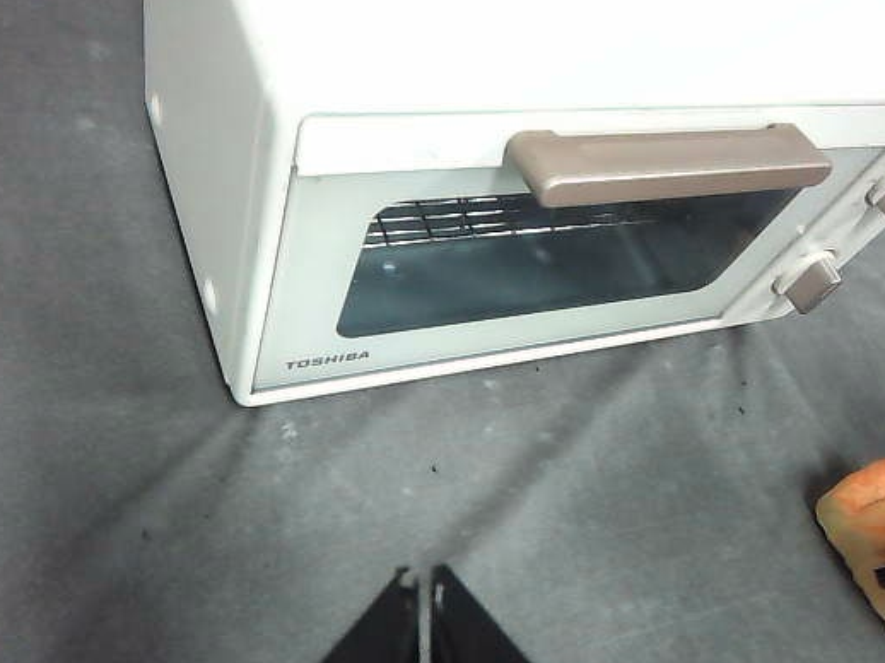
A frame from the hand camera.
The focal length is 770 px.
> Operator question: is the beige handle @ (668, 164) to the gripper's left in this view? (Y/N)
N.
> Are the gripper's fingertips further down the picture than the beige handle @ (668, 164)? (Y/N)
Y.
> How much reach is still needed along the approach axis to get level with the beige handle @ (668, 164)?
0.173 meters.
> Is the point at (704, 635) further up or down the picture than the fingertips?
Down.
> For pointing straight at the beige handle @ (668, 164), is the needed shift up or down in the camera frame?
Up.
